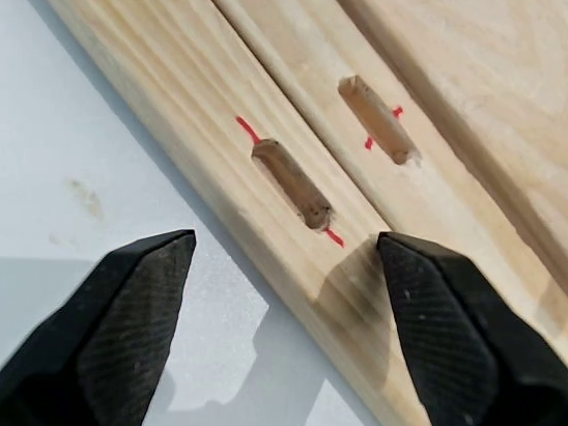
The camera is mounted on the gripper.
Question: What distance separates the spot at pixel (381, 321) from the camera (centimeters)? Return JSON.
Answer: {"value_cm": 9.5}

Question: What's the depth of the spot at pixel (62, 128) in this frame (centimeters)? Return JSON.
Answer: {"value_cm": 10.5}

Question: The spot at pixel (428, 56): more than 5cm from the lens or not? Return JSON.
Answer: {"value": true}

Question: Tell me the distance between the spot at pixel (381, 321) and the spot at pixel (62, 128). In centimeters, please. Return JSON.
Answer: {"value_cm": 12.0}

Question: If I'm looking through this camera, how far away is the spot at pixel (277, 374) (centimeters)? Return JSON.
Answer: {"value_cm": 10.1}

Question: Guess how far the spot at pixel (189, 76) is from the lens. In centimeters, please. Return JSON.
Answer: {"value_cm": 10.1}

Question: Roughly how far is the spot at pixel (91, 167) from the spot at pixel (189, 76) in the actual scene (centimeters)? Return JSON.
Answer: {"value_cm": 4.4}

